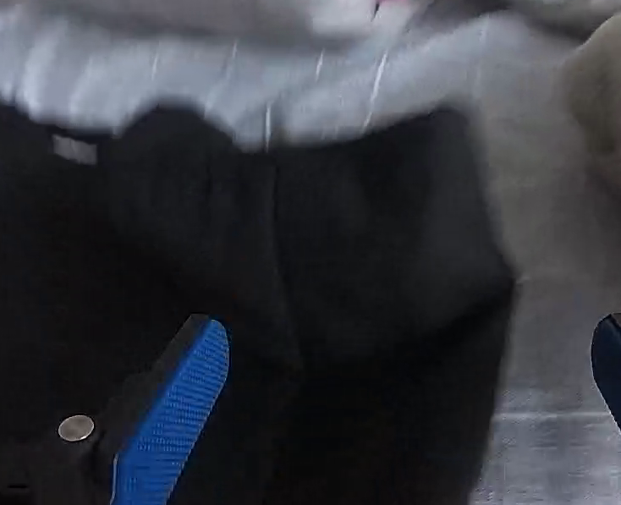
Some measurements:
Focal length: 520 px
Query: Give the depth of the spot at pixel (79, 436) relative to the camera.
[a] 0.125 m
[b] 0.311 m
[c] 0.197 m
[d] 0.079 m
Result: [d]
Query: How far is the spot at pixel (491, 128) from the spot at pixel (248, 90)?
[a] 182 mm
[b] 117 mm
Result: [a]
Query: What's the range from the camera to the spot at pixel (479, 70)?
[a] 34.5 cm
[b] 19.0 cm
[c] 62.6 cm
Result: [a]
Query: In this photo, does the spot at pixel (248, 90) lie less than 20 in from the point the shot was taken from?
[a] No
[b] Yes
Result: [b]
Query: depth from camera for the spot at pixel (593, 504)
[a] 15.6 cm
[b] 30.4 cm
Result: [a]
